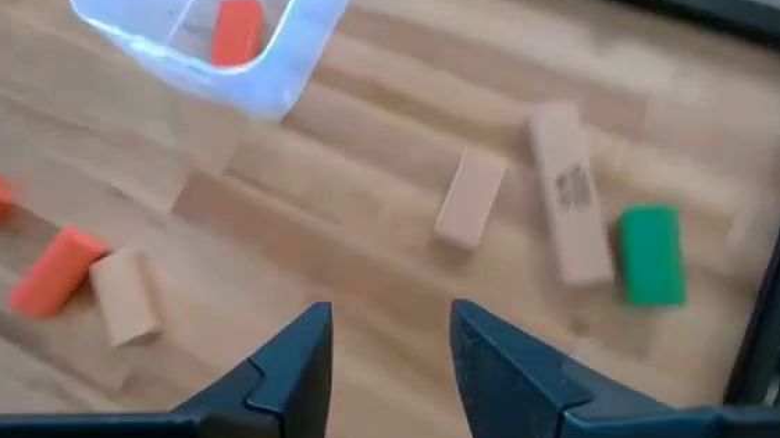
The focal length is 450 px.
Would the left arm have the shorter reach to the red cylinder-like block at (49, 282), if arms stood at the photo's left and right edges? -> yes
Nudging the green block at (648, 221) sideways with fingers on its left side in the camera's view: away from the gripper or toward the gripper? -> away from the gripper
With image x growing to the right, if the target is the green block at (648, 221) and the gripper is at the red cylinder-like block at (49, 282), is the error (target x minus gripper x) negative or positive? -> positive
